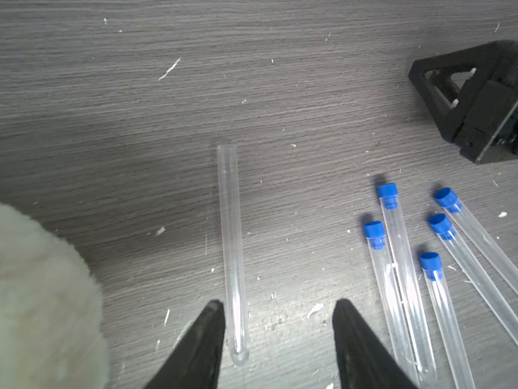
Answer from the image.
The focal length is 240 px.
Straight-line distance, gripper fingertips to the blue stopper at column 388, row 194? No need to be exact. 0.15 m.
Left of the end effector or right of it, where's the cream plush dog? Left.
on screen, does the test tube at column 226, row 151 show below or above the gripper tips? Above.
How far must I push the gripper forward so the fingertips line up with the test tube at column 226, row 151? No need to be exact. 0.12 m.
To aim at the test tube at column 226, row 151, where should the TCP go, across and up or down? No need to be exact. Left: 0.04 m, up: 0.02 m.
